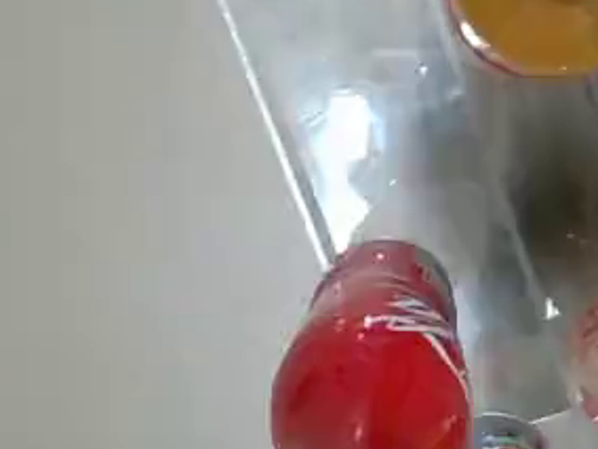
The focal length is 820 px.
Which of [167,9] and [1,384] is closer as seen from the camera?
[167,9]

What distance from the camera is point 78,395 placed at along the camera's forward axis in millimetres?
549

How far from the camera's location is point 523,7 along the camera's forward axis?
0.674ft

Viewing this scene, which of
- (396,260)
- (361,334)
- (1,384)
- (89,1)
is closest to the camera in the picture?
(361,334)

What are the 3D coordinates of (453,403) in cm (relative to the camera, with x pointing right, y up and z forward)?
(3.5, -4.0, 18.1)

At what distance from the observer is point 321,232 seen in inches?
12.87

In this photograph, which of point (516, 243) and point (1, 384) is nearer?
point (516, 243)

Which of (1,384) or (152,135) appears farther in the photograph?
(1,384)

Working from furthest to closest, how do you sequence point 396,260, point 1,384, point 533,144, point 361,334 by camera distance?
1. point 1,384
2. point 533,144
3. point 396,260
4. point 361,334

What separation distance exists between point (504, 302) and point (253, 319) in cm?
15.6

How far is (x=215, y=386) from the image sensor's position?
53.1cm

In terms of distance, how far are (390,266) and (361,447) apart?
102mm

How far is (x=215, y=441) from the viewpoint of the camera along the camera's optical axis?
21.19 inches

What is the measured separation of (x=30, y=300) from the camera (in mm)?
543

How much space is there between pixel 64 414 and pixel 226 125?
0.723 ft

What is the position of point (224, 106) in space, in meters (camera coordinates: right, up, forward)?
(-0.043, 0.070, 0.498)

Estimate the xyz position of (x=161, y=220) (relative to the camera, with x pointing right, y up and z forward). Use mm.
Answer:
(-83, 2, 518)

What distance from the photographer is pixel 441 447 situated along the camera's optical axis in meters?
0.168

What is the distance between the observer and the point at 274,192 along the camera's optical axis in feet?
1.646

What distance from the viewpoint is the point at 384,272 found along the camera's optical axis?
0.248 metres

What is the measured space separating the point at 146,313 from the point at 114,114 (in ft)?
0.408

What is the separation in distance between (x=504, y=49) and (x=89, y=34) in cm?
34.2
